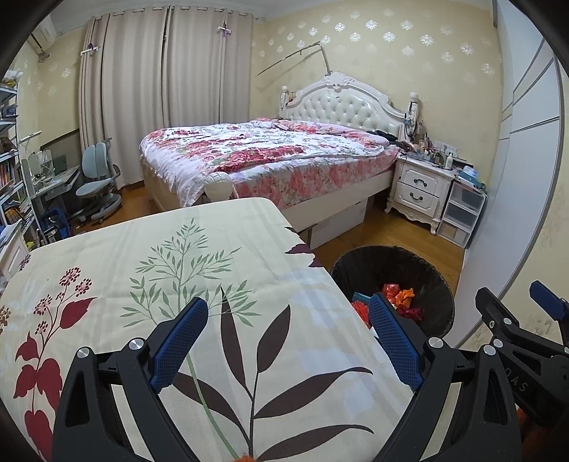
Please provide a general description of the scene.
The view shows a room with a large bed that has a white tufted headboard and a red and white floral cover, set near tall pale curtains. In the foreground is a white surface decorated with leaf and branch patterns, with a round black container holding colourful items beside it. Black and blue gripper parts are visible along the lower edge, and a desk area with shelves is at the left.
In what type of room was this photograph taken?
A bedroom.
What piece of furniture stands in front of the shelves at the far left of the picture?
A grey swivel office chair.
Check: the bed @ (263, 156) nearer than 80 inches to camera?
yep
